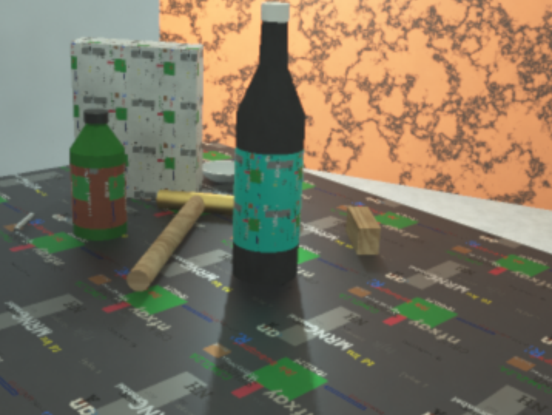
What's the z-distance of the hammer at column 175, row 230 from the camera?
Options: 44.9 cm | 21.4 cm | 197.3 cm | 94.1 cm
94.1 cm

Distance of the spot at column 228, row 168 from the lens?
Options: 125.5 cm | 59.6 cm | 28.3 cm
125.5 cm

Tell me the distance between the camera and the box at column 145, row 107.
Options: 107.8 cm | 28.4 cm | 14.5 cm | 55.3 cm
107.8 cm

how far is the hammer at column 175, row 230 from the bottle at column 97, row 179 in real life
Options: 11.0 cm | 7.4 cm | 16.4 cm
11.0 cm

Give me the range from the camera to the bottle at column 97, row 179.
Options: 94.0 cm | 30.6 cm | 164.6 cm | 53.6 cm
94.0 cm

